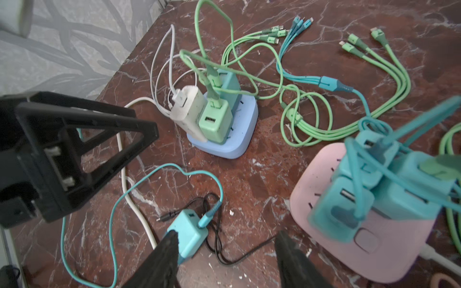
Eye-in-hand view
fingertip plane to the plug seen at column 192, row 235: 7 centimetres
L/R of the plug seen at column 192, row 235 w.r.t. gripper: left
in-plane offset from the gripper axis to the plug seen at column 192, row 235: 4 centimetres to the left / 9 centimetres down
